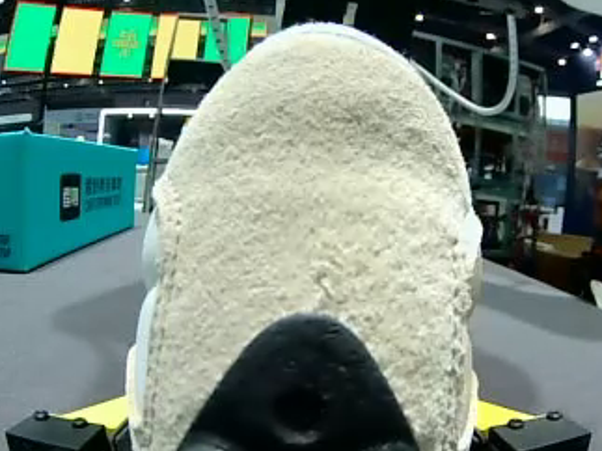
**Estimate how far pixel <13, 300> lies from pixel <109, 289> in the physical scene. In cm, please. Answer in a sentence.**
The straight-line distance between pixel <109, 289> and pixel <13, 300> is 8.7 centimeters.

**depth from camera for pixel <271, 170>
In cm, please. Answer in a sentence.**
Relative to the camera, pixel <271, 170> sits at a depth of 7.7 centimeters.

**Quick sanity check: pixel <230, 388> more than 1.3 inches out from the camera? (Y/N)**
Y

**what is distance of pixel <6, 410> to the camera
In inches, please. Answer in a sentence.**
In camera coordinates, pixel <6, 410> has a depth of 4.8 inches.

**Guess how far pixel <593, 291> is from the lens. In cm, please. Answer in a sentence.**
Pixel <593, 291> is at a depth of 173.1 centimeters.

